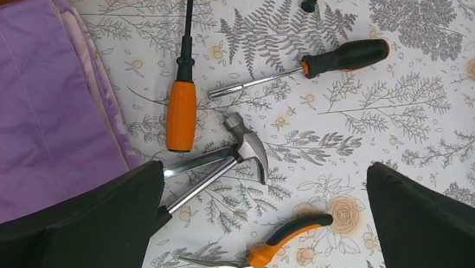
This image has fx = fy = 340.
Were this image turned on its side clockwise, would the orange-handled screwdriver at (180,121) be shown below or above the black-handled screwdriver at (353,55)?
A) below
B) above
Answer: B) above
If this photo were rotated 90 degrees counterclockwise, would the purple cloth at (55,147) end up nearer the bottom or top?
A) top
B) bottom
Answer: B) bottom
Suppose the black-handled screwdriver at (353,55) is moved to where the orange-handled screwdriver at (180,121) now sits. Which way does it go in the image, right or left?
A) left
B) right
Answer: A) left
